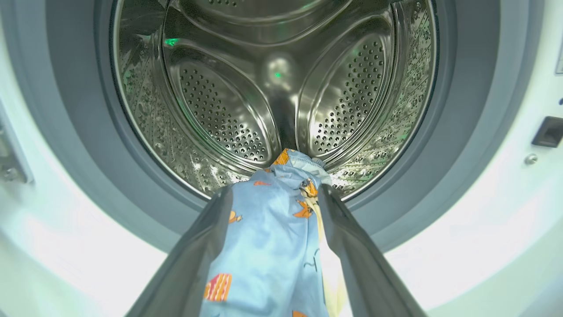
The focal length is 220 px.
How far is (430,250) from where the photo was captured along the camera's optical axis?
0.607 feet

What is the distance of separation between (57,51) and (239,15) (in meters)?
0.351

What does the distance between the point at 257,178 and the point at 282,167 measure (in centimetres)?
5.4

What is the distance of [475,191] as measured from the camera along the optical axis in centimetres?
16.0

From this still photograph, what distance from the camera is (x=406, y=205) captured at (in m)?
0.173

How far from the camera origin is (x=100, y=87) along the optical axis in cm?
16.3

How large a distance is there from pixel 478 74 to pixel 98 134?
10.71 inches

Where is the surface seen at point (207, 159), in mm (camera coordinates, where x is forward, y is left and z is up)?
(508, 176, -12)

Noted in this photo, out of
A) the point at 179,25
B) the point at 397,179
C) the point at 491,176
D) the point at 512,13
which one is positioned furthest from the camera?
the point at 179,25

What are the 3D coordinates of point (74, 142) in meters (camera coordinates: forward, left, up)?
(0.138, 0.140, 0.008)

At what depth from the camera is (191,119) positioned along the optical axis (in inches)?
19.23

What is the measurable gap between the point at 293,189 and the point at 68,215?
0.654ft

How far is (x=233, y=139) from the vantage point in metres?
0.504

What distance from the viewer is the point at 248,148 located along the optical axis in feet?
1.668

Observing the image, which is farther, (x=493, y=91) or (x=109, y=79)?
(x=109, y=79)

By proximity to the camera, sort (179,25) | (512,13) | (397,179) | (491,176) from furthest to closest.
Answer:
1. (179,25)
2. (397,179)
3. (491,176)
4. (512,13)

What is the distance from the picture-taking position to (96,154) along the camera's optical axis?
0.490ft

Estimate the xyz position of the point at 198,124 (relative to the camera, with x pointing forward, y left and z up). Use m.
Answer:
(0.493, 0.192, 0.067)

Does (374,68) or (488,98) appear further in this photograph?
(374,68)

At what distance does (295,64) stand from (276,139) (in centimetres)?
16.4

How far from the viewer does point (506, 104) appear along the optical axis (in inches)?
5.08

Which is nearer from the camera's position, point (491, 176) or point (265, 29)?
point (491, 176)
